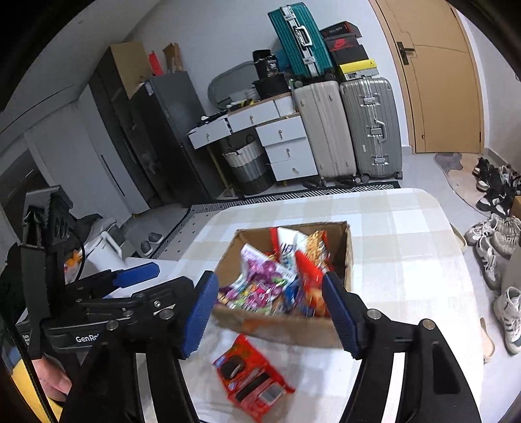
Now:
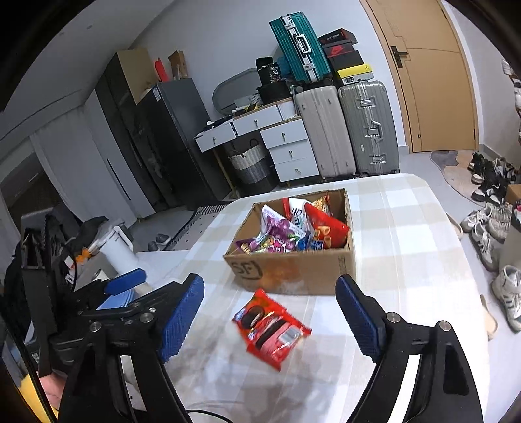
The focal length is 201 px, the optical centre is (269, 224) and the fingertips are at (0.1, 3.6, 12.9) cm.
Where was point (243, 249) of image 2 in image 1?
[220, 297]
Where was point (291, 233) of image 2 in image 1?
[278, 277]
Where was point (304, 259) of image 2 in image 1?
[290, 322]
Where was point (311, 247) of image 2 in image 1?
[300, 311]
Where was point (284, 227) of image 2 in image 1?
[269, 270]
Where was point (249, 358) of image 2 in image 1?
[230, 406]
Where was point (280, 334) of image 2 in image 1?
[260, 391]
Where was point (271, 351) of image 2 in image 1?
[251, 407]
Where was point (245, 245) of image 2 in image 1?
[222, 294]
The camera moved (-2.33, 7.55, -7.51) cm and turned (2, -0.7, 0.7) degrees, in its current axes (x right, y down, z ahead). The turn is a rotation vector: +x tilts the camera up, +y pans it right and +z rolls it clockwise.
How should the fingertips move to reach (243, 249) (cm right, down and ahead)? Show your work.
Match in image 1: (220, 297)
Lens distortion: too large to triangulate
Depth ≈ 33.7 cm
Right of the camera = (x − centre x) × depth ÷ focal length = (243 − 269) × 33.7 ÷ 201 = -4.4 cm
Down from the camera = (y − centre y) × depth ÷ focal length = (249 − 224) × 33.7 ÷ 201 = 4.2 cm
From the fingertips = (right, down, depth) − fingertips = (-4.4, 4.2, 33.7) − (0.1, 3.6, 12.9) = (-4.5, 0.6, 20.8) cm
Between the fingers? no
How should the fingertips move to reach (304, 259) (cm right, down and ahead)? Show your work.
Match in image 1: (290, 322)
Lens distortion: too large to triangulate
Depth ≈ 29.0 cm
Right of the camera ≈ 5.3 cm
Down from the camera ≈ 5.1 cm
From the fingertips = (right, down, depth) − fingertips = (5.3, 5.1, 29.0) − (0.1, 3.6, 12.9) = (5.2, 1.5, 16.1) cm
Between the fingers? no
